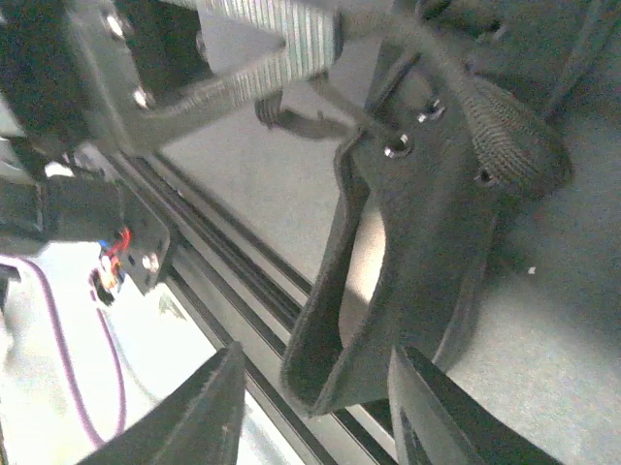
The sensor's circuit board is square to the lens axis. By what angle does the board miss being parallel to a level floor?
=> Approximately 39 deg.
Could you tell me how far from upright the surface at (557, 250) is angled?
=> Approximately 90 deg.
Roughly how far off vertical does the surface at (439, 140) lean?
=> Approximately 69 deg.
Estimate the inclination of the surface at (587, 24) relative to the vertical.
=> Approximately 27 deg.
